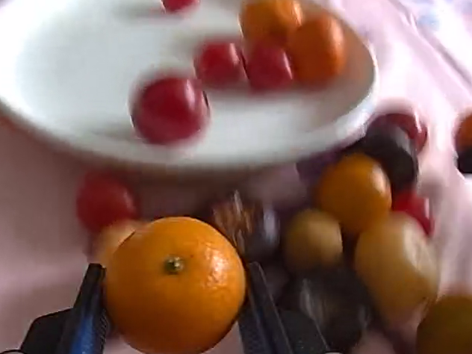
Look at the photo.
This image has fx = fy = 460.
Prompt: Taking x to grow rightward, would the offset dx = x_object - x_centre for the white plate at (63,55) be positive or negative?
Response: negative

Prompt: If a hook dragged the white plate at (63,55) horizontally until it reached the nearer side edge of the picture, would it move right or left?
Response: left

